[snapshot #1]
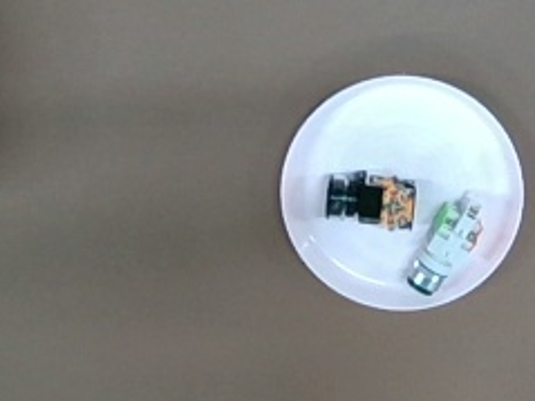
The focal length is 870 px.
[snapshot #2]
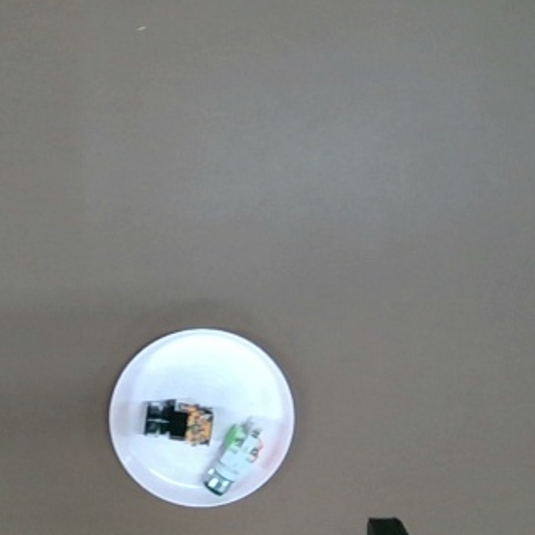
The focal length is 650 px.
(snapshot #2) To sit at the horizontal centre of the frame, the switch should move right.
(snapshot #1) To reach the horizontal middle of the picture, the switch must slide left.
